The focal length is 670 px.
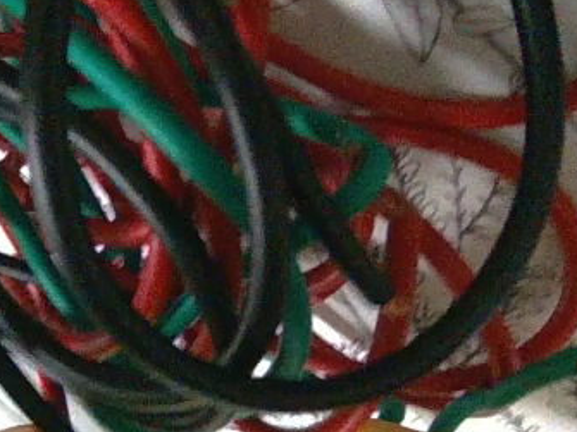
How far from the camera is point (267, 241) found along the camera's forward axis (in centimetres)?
5.9

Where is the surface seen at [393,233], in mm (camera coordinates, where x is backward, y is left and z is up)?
(-80, -12, -2)

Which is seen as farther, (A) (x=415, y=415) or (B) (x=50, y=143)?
(A) (x=415, y=415)

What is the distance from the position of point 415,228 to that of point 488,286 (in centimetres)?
1.5

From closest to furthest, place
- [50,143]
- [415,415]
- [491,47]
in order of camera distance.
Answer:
[50,143] < [491,47] < [415,415]

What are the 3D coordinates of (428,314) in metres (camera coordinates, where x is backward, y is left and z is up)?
(-0.099, -0.019, -0.014)

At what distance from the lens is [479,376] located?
0.090 meters

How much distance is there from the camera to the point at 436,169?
87 millimetres

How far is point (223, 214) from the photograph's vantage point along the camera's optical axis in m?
0.067

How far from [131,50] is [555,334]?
0.205 feet

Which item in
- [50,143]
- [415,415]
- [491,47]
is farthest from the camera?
[415,415]

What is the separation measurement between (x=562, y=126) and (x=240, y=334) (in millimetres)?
37

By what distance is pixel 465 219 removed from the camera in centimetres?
8.9

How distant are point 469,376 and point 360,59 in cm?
4.3

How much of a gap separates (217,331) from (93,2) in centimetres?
3.4

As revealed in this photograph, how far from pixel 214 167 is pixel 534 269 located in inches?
1.86

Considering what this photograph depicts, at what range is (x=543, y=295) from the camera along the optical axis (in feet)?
0.298

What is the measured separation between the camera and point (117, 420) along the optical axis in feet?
0.279

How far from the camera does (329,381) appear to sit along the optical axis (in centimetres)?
6.4

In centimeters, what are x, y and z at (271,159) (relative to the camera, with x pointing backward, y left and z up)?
(-5.7, 0.2, 0.5)

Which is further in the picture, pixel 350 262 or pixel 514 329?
pixel 514 329

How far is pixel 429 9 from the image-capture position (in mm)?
77

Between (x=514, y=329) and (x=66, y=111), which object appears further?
(x=514, y=329)
